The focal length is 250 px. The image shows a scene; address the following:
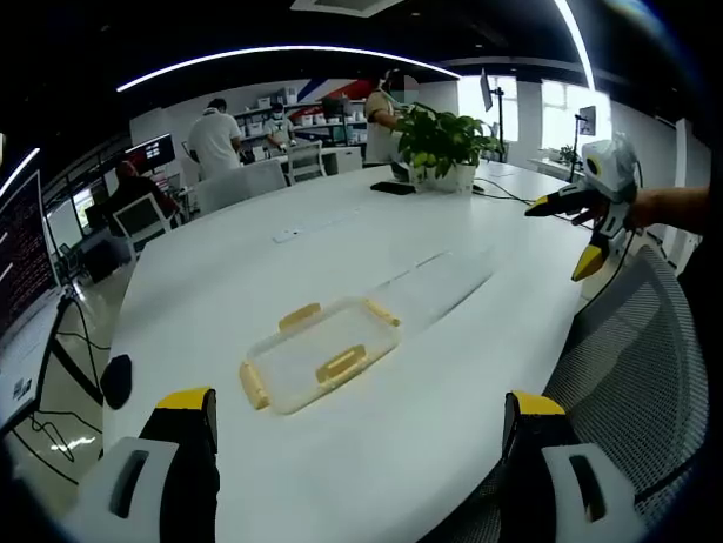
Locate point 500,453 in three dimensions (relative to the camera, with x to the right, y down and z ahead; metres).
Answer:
(0.128, 0.167, 0.157)

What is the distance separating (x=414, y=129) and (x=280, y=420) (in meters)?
0.897

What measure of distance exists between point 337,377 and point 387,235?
0.366 m

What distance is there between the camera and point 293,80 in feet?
15.047

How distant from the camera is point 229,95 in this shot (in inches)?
156.47

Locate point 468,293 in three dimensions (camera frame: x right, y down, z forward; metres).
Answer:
(0.165, 0.033, 0.358)

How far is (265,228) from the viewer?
659 millimetres

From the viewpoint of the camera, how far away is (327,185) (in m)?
1.049

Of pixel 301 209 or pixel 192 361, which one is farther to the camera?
pixel 301 209

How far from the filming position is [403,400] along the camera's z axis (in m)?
0.225

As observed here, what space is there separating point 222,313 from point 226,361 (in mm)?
108

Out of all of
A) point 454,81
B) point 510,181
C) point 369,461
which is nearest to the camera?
point 369,461

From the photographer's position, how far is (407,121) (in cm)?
77.7

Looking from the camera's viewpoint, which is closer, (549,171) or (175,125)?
(549,171)

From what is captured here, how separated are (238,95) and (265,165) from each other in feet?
16.930

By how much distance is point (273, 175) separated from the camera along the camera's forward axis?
1120mm

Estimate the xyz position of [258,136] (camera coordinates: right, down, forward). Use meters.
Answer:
(-2.369, -3.100, 4.758)

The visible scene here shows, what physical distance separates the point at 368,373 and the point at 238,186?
1.093 m

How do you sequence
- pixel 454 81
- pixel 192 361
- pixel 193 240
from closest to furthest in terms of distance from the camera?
pixel 192 361 < pixel 193 240 < pixel 454 81

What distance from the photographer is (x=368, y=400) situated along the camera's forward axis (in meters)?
0.228

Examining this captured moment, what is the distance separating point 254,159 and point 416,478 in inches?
239.33

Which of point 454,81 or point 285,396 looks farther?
point 454,81

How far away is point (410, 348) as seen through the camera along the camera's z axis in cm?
28.2
